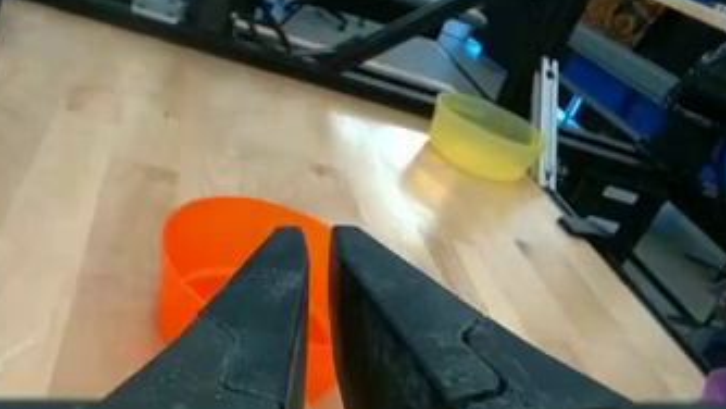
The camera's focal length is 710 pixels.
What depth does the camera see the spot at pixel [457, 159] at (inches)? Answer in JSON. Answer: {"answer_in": 28.1}
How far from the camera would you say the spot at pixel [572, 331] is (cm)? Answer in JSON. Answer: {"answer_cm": 50.4}
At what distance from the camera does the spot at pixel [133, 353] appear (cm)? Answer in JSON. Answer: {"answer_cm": 30.7}
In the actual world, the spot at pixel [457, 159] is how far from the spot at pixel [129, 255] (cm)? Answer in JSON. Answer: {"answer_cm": 41.5}
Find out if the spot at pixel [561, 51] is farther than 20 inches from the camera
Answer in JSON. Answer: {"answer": true}
